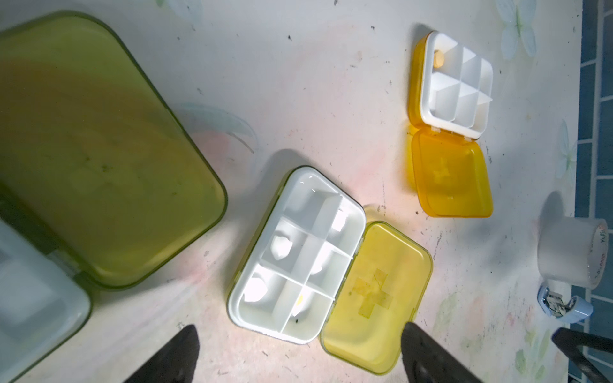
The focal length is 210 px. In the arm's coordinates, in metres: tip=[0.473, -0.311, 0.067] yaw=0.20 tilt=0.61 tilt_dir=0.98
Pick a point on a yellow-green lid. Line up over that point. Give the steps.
Yellow-green lid: pixel (380, 296)
Spot straight below the gripper: (270, 291)
Error right in the picture ≈ 0.099 m
Error up in the picture ≈ -0.026 m
Picture right, in the arm's axes = (cos(yaw), sin(yaw)) = (cos(0.20), sin(0.20)) = (0.980, 0.199)
Picture up, in the arm's axes = (-sin(yaw), cos(yaw)) = (-0.199, 0.980)
Move = error right × picture right + error up × picture up = 0.099 × (0.980, 0.199) + (-0.026) × (-0.199, 0.980) = (0.102, -0.006) m
Goal = tip + move = (0.473, -0.311) + (0.102, -0.006) = (0.575, -0.317) m
Distance to move = √(0.102² + (-0.006)²) = 0.102 m
Lined up already (within 0.02 m)? 0.102 ≥ 0.02, so no
